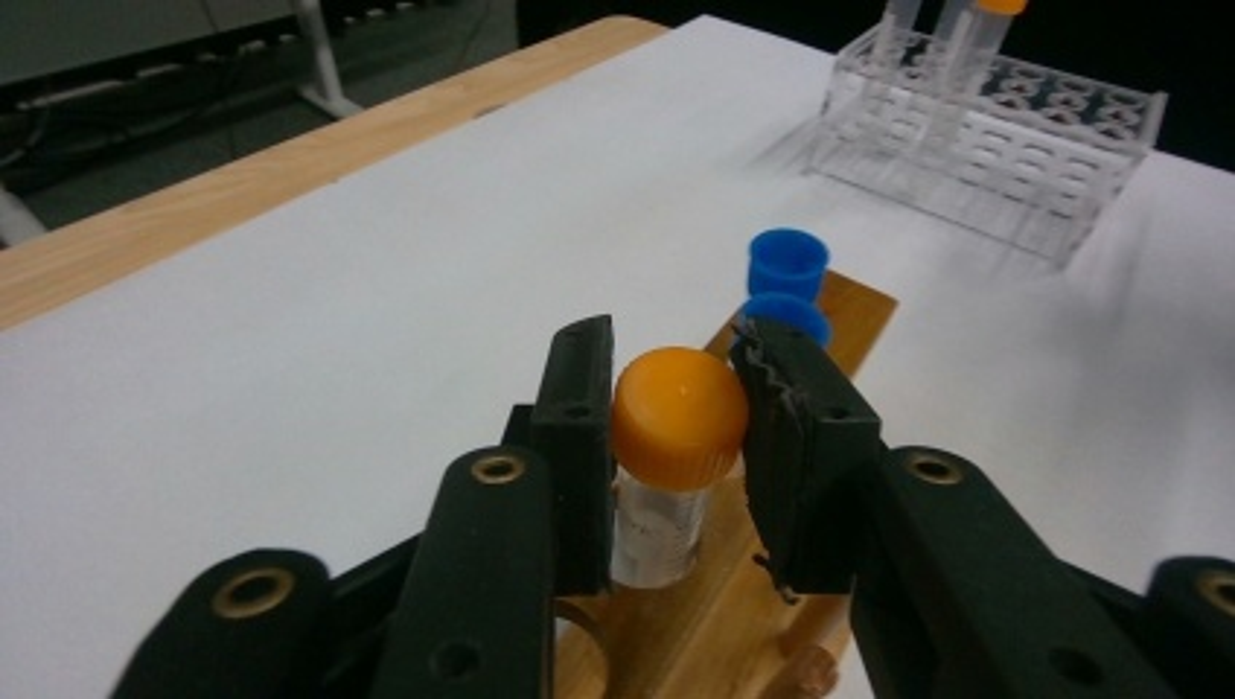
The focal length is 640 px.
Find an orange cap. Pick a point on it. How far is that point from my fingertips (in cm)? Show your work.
Where the fingertips would meet: at (671, 392), depth ≈ 11.4 cm
Orange cap: at (680, 397), depth ≈ 8.5 cm
Ahead = object depth - fingertip depth = 8.5 - 11.4 = -2.9 cm
Right of the fingertips ≈ -0.1 cm
Down from the fingertips ≈ -0.1 cm
Total distance = sqrt(ahead^2 + right^2 + down^2) = sqrt((-2.9)^2 + (-0.1)^2 + (-0.1)^2) = 2.9 cm
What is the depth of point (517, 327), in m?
0.285
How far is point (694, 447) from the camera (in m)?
0.083
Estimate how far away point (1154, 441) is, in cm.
25.9
